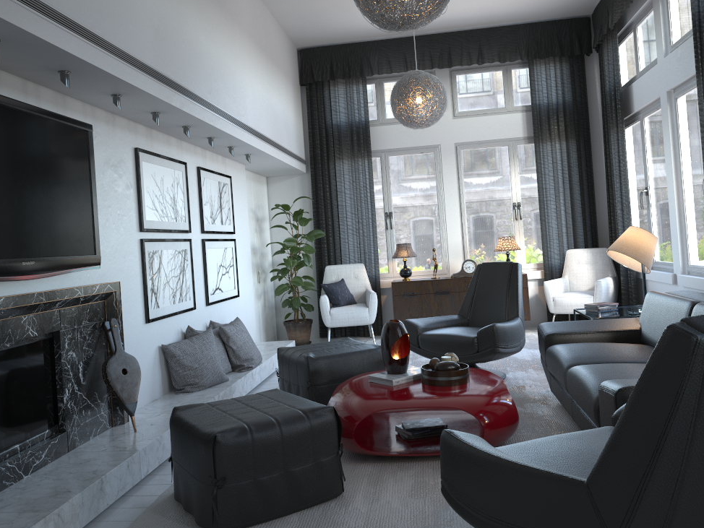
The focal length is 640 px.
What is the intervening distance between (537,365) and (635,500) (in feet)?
11.9

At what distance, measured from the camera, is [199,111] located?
3.99m

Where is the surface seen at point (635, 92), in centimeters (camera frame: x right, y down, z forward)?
(262, -159, 586)

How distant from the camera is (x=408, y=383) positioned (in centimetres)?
329

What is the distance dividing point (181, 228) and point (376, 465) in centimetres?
235

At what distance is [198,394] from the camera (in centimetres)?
411

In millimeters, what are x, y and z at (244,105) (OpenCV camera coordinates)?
(-845, -1246, 4989)

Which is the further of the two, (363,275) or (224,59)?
(363,275)

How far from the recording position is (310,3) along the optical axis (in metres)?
5.86

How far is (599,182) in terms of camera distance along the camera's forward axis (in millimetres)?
6925

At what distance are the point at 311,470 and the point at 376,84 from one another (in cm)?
545

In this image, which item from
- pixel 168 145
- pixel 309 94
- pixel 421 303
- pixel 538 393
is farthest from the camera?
pixel 309 94

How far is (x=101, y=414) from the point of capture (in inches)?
131

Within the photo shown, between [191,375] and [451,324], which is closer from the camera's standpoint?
[191,375]

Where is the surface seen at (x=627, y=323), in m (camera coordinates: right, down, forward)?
(1.71, 0.37, 4.01)

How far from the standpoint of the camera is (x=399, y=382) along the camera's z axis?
327 cm

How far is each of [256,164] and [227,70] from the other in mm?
1709

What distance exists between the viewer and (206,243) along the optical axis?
502 cm

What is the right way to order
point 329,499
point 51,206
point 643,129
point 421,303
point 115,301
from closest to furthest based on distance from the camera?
point 329,499
point 51,206
point 115,301
point 643,129
point 421,303

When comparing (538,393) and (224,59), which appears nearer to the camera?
(538,393)

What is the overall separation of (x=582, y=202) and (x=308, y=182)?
3010mm

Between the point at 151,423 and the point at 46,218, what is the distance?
1266mm

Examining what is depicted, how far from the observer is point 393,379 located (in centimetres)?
326
